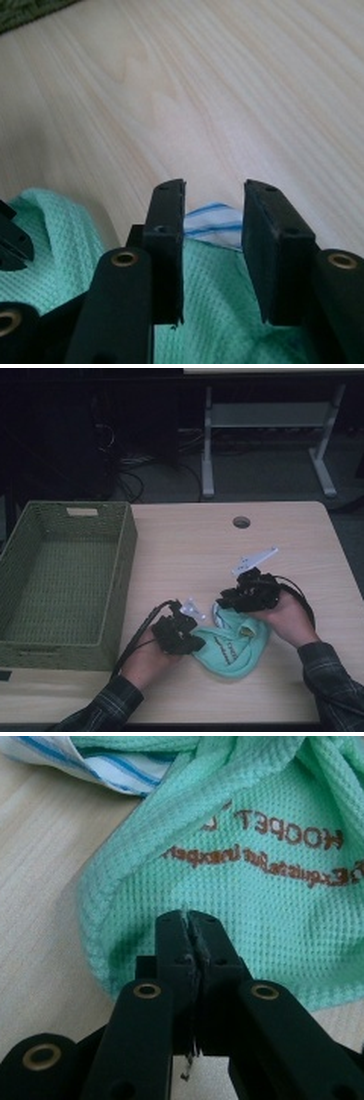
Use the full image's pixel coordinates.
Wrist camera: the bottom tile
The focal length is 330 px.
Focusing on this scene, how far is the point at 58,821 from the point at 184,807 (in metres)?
0.049

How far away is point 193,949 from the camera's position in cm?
7.8

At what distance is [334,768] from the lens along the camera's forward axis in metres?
0.132

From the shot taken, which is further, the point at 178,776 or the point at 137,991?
the point at 178,776

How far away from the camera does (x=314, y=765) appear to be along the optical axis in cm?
13.9

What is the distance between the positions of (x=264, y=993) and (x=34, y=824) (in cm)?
9.9

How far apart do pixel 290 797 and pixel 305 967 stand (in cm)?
6.9

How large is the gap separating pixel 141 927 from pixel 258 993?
0.141ft

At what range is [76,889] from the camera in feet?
0.372

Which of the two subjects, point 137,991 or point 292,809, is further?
point 292,809

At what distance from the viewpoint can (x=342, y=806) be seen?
13.5 cm

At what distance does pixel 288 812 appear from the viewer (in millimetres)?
136

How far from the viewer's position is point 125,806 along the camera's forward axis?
4.96 inches

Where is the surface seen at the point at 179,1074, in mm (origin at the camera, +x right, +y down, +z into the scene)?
(-1, 47, 99)

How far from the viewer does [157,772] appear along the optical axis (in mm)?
131

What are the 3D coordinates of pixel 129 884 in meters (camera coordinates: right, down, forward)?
(-0.016, -0.010, 0.100)

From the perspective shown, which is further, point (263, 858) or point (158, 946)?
point (263, 858)
